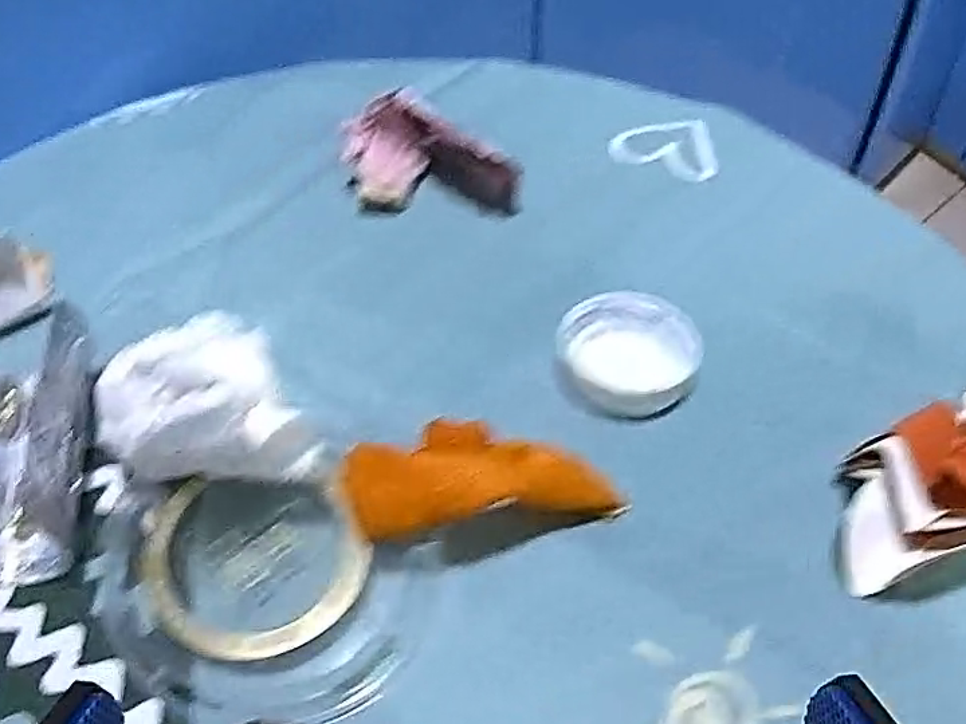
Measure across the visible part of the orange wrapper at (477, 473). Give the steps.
True size ≈ 6.3 cm
Edges: (338, 489), (588, 461)
Size in the image = sqrt((588 - 338)^2 + (489 - 461)^2) = 252 px
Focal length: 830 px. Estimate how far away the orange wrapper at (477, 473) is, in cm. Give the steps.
Distance = focal length * true size / size in the image = 830 * 6.3 / 252 = 20.8 cm
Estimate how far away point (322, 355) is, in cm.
24.6
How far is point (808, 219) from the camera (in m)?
0.29
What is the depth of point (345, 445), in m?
0.23
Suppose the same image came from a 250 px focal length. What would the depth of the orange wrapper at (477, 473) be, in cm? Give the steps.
Distance = focal length * true size / size in the image = 250 * 6.3 / 252 = 6.2 cm
